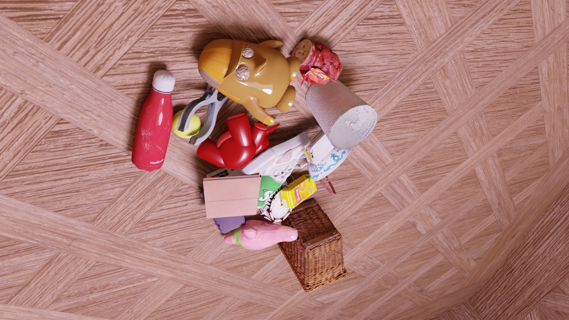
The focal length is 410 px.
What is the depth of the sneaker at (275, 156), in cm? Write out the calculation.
Edge pixels: (243, 173), (306, 132)
Actual size parallel to the image plane ≈ 19.8 cm
Size in pixels = √((306 − 243)² + (173 − 132)²) = 75 px
Depth = focal length × actual size ÷ size in pixels = 410 × 19.8 ÷ 75 = 108.2 cm
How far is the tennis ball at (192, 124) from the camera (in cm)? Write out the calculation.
Edge pixels: (172, 124), (200, 124)
Actual size parallel to the image plane ≈ 6.6 cm
Size in pixels = 200 − 172 = 28 px
Depth = focal length × actual size ÷ size in pixels = 410 × 6.6 ÷ 28 = 96.6 cm
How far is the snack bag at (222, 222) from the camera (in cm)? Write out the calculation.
Edge pixels: (200, 194), (245, 222)
Actual size parallel to the image plane ≈ 15.6 cm
Size in pixels = √((245 − 200)² + (222 − 194)²) = 53 px
Depth = focal length × actual size ÷ size in pixels = 410 × 15.6 ÷ 53 = 120.7 cm
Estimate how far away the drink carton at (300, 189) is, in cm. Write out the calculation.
Edge pixels: (282, 203), (314, 181)
Actual size parallel to the image plane ≈ 12.0 cm
Size in pixels = √((314 − 282)² + (203 − 181)²) = 39 px
Depth = focal length × actual size ÷ size in pixels = 410 × 12.0 ÷ 39 = 126.2 cm
